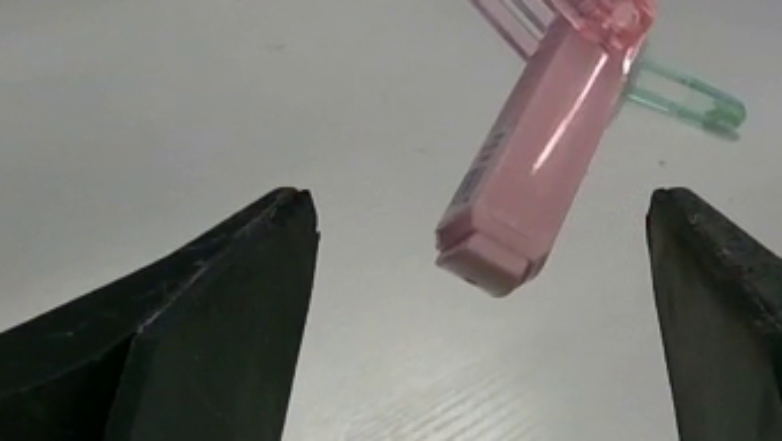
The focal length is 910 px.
In the left-right direction, how far is the pink marker at (504, 218) from the fingers? (Unit: m)
Answer: right by 0.004 m
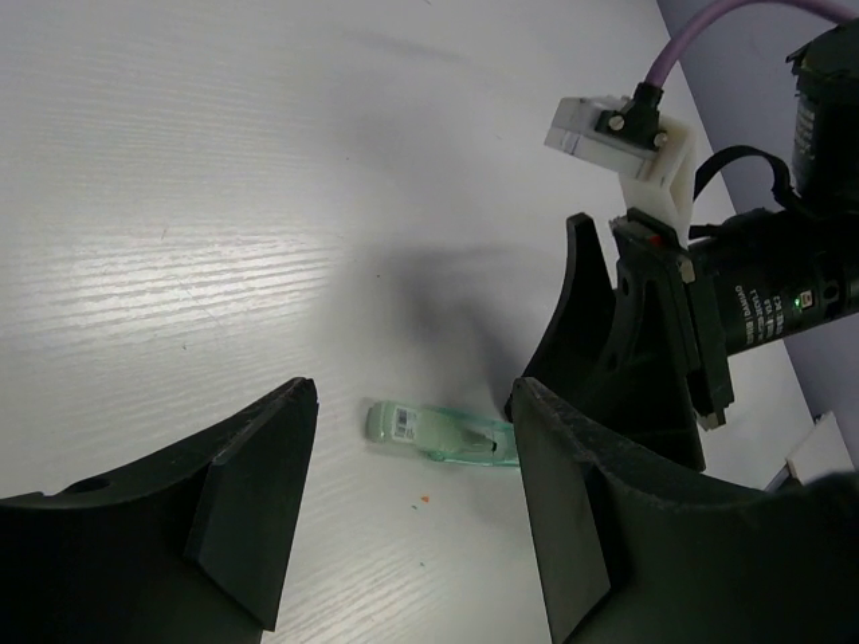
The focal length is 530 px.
In the left-right direction, how far is the pale green marker at (448, 435) from the fingers? (Unit: m)
Answer: right by 0.014 m
